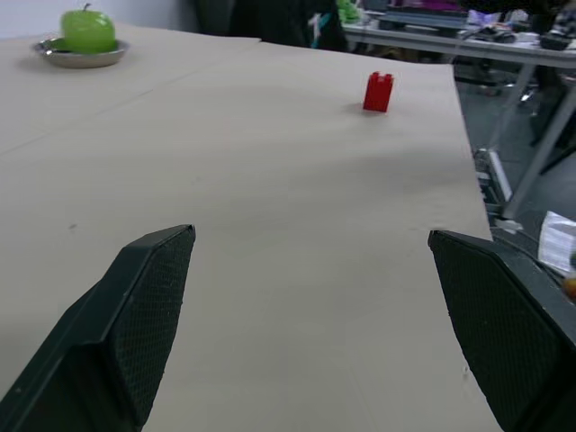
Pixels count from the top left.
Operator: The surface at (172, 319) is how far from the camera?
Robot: 8.3 centimetres
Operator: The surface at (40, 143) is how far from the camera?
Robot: 32.5 centimetres
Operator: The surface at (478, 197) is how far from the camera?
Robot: 29.2 centimetres
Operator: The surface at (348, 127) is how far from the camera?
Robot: 40.0 centimetres
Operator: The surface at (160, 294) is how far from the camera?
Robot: 7.6 centimetres
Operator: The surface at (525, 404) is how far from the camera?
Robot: 6.3 centimetres
